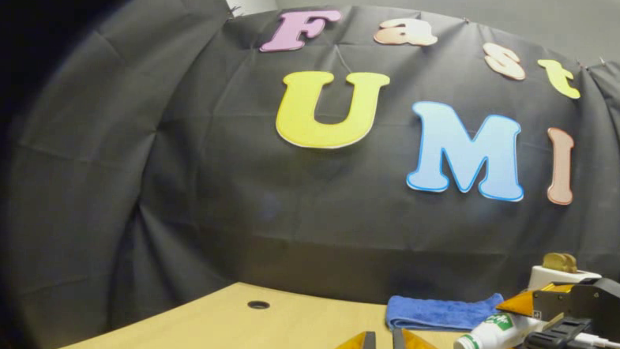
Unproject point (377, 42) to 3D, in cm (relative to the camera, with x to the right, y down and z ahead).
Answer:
(21.2, -59.8, 84.0)

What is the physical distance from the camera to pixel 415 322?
0.426 m

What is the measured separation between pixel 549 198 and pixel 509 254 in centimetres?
27.0

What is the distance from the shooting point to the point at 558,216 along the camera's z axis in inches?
20.07

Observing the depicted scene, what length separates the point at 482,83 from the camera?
0.706 metres

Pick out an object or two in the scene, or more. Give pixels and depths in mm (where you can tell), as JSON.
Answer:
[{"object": "white block", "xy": [561, 278]}, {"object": "bottle", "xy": [492, 334]}, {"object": "folded blue cloth", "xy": [442, 312], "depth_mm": 455}]

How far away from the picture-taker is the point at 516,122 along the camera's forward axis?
2.087ft

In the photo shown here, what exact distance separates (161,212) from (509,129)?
1235mm

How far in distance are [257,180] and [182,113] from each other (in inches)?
20.06

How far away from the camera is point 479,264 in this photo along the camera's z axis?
54.2cm

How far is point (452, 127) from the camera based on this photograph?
2.212 feet

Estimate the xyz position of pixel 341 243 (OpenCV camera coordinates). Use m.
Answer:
(0.081, 0.209, 0.647)

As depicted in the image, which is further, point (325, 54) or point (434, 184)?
point (325, 54)

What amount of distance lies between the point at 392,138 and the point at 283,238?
44.8 centimetres

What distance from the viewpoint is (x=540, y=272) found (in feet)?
1.387

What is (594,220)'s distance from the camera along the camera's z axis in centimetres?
45.7

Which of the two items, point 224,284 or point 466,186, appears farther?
point 224,284
